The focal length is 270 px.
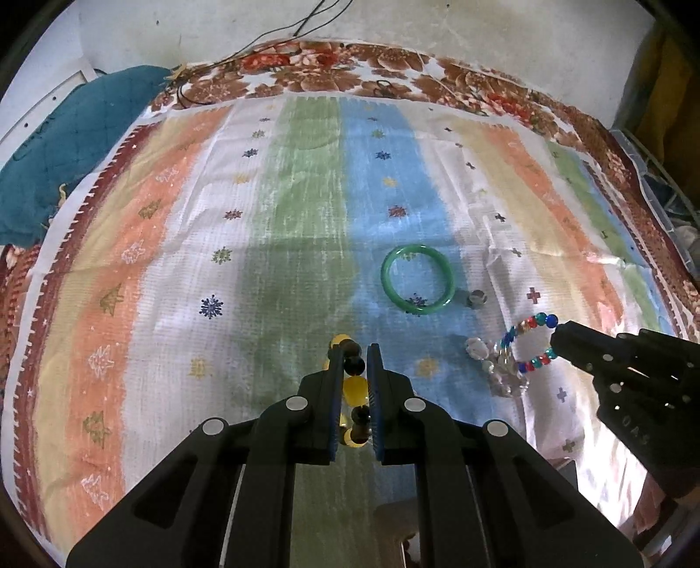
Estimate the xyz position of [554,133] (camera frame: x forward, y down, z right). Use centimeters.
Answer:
(53.7, -46.5, 60.0)

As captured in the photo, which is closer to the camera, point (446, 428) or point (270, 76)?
point (446, 428)

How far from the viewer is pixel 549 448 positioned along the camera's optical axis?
0.172 metres

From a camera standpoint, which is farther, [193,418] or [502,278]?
[502,278]

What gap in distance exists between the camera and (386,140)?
0.374m

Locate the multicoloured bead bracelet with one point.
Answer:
[532, 345]

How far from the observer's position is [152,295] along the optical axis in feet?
0.695

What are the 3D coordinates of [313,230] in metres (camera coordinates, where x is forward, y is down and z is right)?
(0.274, -0.061, -0.043)

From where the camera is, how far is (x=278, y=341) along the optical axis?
21.2 cm

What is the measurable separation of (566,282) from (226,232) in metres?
0.416

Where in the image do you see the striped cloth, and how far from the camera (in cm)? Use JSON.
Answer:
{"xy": [306, 219], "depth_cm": 28.0}

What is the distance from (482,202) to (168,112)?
694mm

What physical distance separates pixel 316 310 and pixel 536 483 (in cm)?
20.8

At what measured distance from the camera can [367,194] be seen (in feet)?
1.012

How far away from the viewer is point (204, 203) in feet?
0.913

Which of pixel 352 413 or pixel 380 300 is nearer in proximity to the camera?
pixel 352 413

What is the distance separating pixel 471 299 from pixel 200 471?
9.95 inches

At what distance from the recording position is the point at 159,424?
156mm

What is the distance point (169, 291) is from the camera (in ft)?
0.713
